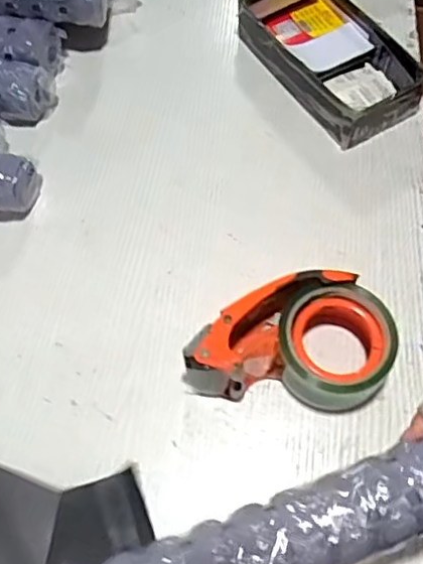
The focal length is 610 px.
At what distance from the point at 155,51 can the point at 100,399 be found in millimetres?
407

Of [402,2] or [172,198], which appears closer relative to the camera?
[172,198]

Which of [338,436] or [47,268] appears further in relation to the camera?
[47,268]

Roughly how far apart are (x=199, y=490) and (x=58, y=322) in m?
0.187

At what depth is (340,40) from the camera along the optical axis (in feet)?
2.110

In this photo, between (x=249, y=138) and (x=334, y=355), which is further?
(x=249, y=138)

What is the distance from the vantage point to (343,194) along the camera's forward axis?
59.6 cm

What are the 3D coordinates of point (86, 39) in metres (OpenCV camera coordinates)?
(-0.146, -0.281, 0.679)

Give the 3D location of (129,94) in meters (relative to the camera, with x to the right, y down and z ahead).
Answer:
(-0.092, -0.211, 0.663)

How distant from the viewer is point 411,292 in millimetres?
552

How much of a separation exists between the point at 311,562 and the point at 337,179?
1.189 feet

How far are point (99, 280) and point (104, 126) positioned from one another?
187 mm

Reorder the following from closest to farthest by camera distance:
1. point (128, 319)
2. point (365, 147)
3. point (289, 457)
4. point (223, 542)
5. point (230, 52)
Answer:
point (223, 542) < point (289, 457) < point (128, 319) < point (365, 147) < point (230, 52)

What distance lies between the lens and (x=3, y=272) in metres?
0.567

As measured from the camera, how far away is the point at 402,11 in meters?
0.700

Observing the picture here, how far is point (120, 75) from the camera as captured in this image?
0.674 m

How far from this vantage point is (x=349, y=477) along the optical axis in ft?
1.303

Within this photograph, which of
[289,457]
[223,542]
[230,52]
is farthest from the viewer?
[230,52]

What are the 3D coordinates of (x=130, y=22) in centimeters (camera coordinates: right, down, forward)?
(-10.0, -31.7, 71.2)

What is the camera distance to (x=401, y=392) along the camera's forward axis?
50.8cm

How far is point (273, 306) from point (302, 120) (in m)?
0.234

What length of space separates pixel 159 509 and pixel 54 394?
12.6 cm

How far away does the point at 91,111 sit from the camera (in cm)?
65.5
